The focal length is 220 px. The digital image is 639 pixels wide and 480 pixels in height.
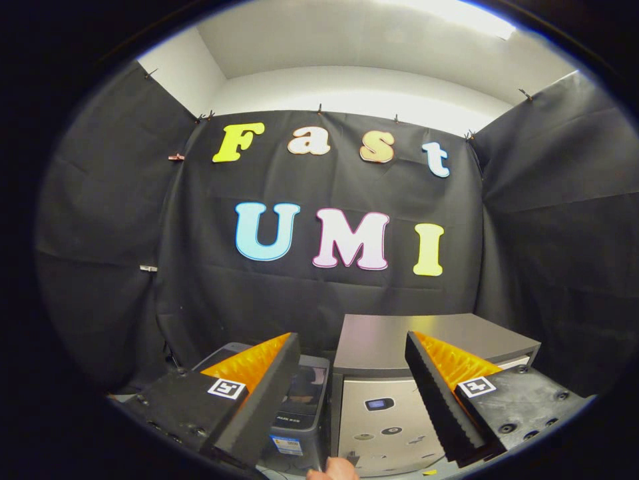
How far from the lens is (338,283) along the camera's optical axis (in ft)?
3.14

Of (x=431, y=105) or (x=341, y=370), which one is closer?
(x=341, y=370)

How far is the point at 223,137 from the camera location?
3.770 ft

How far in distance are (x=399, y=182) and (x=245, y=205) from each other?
0.79 meters

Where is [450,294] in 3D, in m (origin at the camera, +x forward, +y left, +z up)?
(0.909, -0.641, -0.309)

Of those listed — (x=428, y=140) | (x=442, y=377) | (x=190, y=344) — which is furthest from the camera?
(x=428, y=140)

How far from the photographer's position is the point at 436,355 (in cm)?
9.7

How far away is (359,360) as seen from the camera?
27.8 centimetres

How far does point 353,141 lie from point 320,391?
1.29 meters

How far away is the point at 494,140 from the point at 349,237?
41.85 inches

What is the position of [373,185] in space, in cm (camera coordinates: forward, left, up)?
(105.0, -26.7, 32.3)

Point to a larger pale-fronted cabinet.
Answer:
[382,413]

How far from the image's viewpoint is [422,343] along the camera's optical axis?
116mm

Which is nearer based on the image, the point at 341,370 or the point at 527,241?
the point at 341,370

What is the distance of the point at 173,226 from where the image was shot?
101.8cm

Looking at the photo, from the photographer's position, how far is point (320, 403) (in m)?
0.38

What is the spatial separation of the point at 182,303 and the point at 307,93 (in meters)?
1.72

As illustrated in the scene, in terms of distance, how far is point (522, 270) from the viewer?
655 mm
